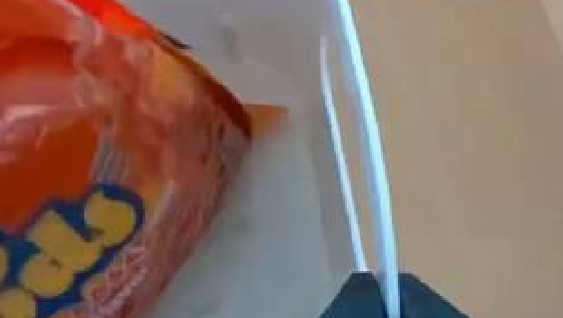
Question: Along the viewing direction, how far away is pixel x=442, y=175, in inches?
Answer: 6.4 in or so.

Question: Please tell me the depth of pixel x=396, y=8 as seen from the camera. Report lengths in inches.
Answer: 7.2 in.

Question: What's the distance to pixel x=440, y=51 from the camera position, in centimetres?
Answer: Roughly 17.6 cm.

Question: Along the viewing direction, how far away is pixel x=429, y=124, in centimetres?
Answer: Close to 16.9 cm.

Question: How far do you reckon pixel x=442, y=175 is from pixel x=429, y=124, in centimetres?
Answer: It comes to 1.6 cm.

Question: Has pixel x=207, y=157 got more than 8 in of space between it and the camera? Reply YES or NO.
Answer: NO

